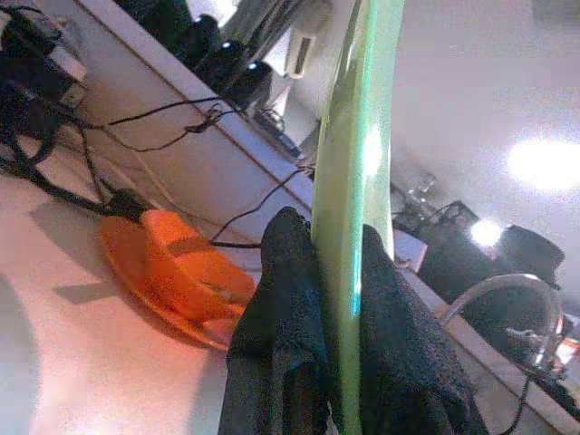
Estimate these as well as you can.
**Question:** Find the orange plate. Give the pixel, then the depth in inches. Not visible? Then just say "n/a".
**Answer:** column 126, row 250, 15.6 inches

